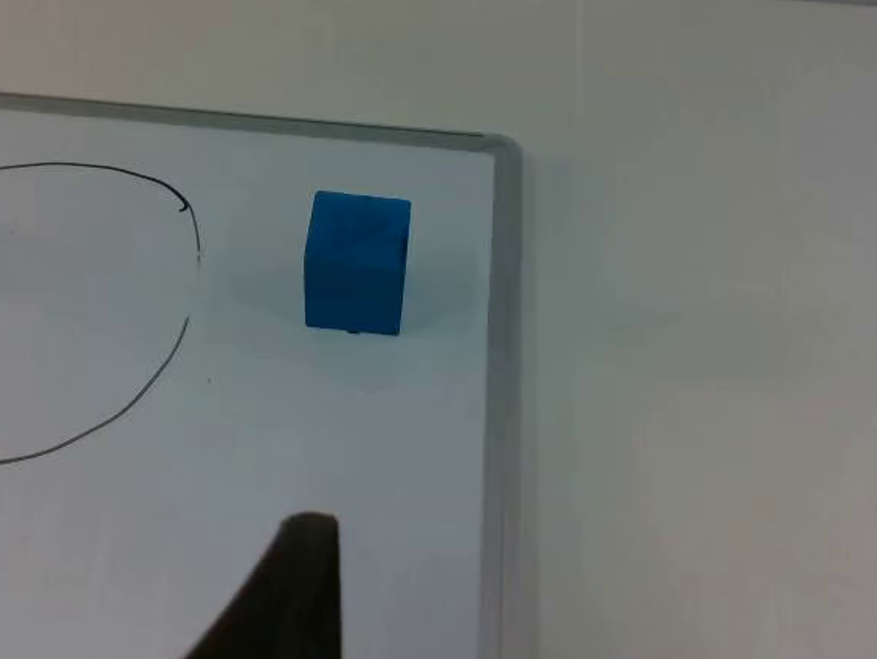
Before I go further, how long is the blue cube near (358,262), in cm? -> around 6.9cm
Hey, how wide's the blue cube near (358,262), in cm? -> My estimate is 4.8cm.
The whiteboard near (502,394) and the blue cube near (358,262): distance, in cm? -> About 9.6cm apart.
Give me the depth of the whiteboard near (502,394). In cm, please. -> I'd say 45.9cm.
